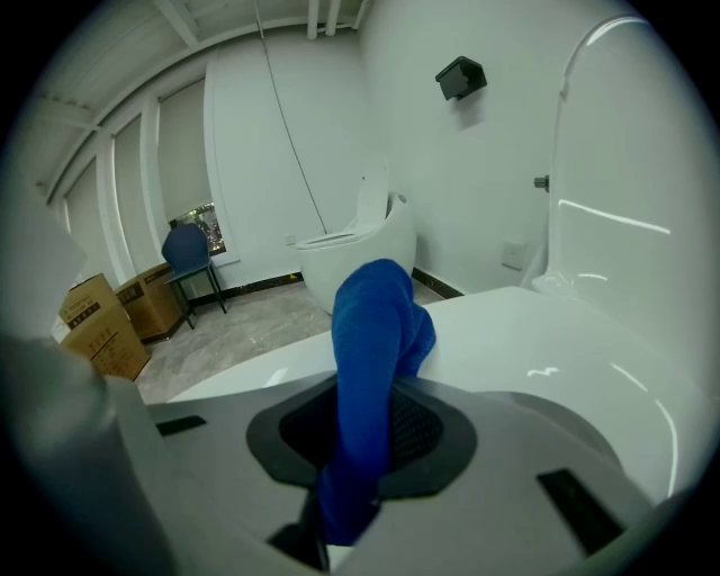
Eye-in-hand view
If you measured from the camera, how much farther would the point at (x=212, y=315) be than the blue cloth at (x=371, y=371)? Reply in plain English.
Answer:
Close to 106.6 cm.
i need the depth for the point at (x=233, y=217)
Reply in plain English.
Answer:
123.9 cm, roughly.
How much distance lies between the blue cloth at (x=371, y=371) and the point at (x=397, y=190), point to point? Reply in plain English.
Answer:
It's about 140.9 cm.
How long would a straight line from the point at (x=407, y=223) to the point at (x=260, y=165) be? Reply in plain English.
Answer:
About 136.1 cm.
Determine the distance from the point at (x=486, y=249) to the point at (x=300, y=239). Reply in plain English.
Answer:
approx 141.2 cm
